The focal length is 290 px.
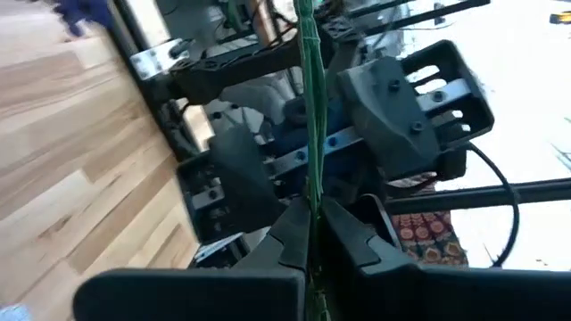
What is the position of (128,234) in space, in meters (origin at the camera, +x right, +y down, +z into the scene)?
(-0.291, 0.132, 0.527)

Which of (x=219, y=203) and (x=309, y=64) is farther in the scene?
(x=219, y=203)

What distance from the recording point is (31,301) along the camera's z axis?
0.375 metres

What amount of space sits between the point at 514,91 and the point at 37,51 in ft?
13.886

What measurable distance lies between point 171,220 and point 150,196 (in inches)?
3.08

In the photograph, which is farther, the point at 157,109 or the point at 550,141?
the point at 550,141

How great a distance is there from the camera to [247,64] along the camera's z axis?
1.732 feet

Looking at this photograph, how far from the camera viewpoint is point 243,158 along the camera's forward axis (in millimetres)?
173

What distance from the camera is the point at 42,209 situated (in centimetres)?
40.2

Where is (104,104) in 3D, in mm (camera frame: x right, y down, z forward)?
(-332, -106, 520)

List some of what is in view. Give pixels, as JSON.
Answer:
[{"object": "thin green stem", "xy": [311, 134]}]

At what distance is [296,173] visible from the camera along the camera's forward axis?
0.178 meters

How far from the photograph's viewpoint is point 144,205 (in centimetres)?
56.9

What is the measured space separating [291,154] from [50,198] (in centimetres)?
42.2

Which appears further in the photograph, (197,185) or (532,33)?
(532,33)

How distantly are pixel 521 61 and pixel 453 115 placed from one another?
4.311 metres

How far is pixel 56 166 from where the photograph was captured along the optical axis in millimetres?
427

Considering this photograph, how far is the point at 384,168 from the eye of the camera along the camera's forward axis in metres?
0.161
